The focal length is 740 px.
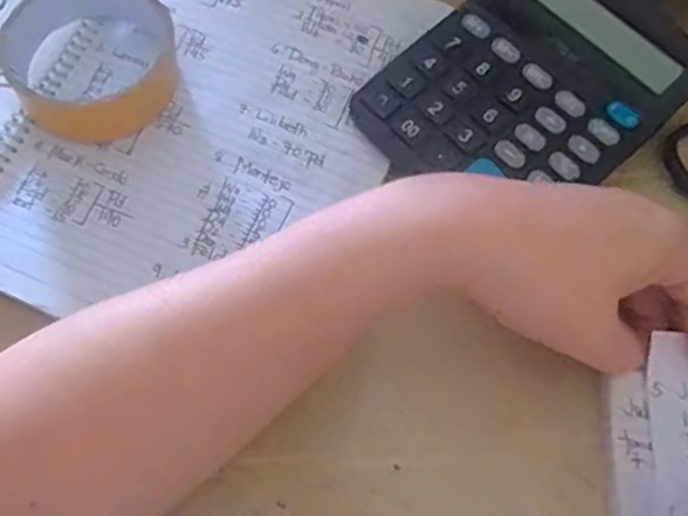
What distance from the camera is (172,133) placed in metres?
0.37

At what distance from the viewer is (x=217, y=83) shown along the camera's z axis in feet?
1.27

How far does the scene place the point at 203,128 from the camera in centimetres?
37.6

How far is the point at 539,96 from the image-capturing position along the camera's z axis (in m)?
0.38

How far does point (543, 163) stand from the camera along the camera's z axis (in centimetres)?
36.4

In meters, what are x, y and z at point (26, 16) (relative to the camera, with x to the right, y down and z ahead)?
(-0.165, -0.124, 0.368)

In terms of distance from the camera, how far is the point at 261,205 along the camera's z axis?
36.6cm

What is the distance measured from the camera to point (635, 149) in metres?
0.37

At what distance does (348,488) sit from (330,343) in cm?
7.5

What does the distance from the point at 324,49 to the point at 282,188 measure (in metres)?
0.09

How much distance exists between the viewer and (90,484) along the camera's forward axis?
0.881 feet

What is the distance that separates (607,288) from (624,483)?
0.312 ft

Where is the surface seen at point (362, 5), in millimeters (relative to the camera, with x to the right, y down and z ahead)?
(8, -141, 413)

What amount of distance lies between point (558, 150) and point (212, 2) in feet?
0.67

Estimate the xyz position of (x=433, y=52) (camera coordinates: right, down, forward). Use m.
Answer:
(0.045, -0.107, 0.387)

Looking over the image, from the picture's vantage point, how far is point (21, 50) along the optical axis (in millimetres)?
373
